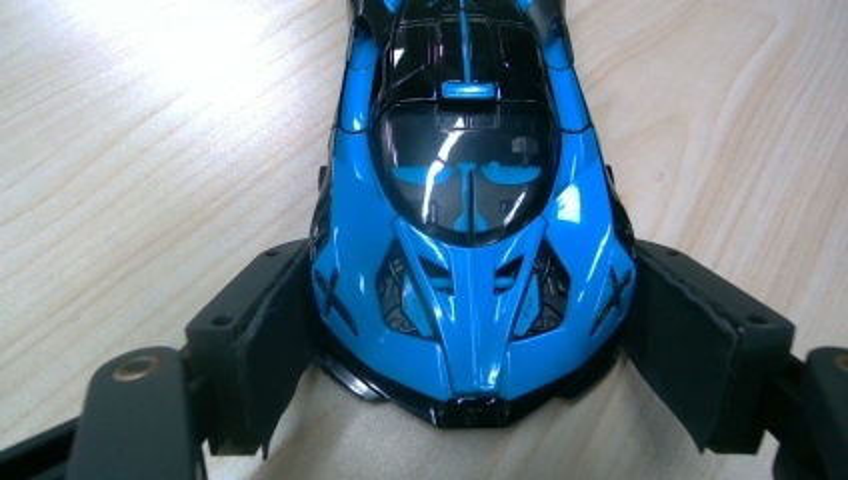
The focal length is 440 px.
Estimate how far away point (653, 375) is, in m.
0.080
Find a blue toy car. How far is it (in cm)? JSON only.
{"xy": [473, 275], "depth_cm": 7.9}
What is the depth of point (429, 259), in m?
0.080
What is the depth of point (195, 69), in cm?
15.1
